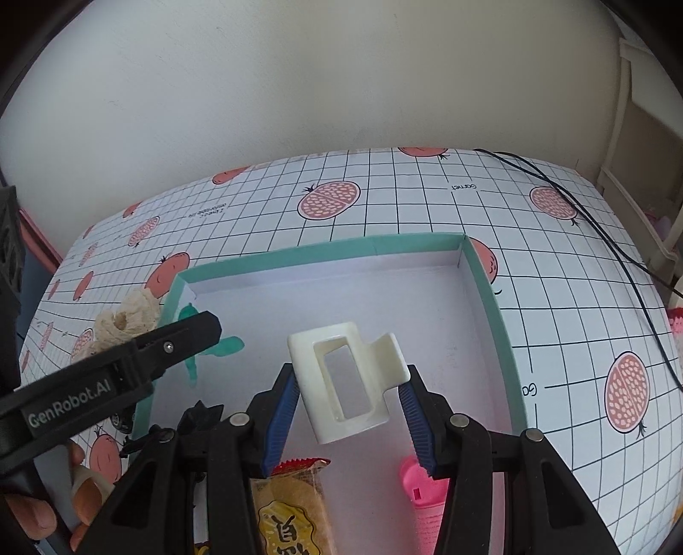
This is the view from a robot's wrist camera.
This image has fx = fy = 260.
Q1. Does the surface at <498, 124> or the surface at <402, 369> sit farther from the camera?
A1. The surface at <498, 124>

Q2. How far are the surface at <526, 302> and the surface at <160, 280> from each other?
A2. ~34.8 centimeters

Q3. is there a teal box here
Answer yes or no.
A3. Yes

